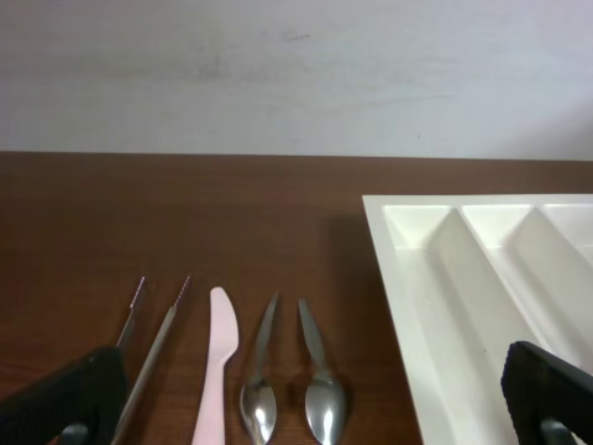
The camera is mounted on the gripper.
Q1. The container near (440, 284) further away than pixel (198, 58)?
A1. No

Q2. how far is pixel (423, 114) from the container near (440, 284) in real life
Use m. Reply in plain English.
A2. Straight-line distance, the container near (440, 284) to pixel (423, 114): 0.309m.

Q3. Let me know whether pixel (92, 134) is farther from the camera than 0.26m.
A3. Yes

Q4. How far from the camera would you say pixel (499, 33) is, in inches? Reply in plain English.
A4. Seen from the camera, pixel (499, 33) lies at a depth of 20.3in.

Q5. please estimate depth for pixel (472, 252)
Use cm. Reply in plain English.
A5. The z-distance from the camera to pixel (472, 252) is 34.7cm.

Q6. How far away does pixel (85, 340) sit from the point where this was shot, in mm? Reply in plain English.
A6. Pixel (85, 340) sits 319mm from the camera.

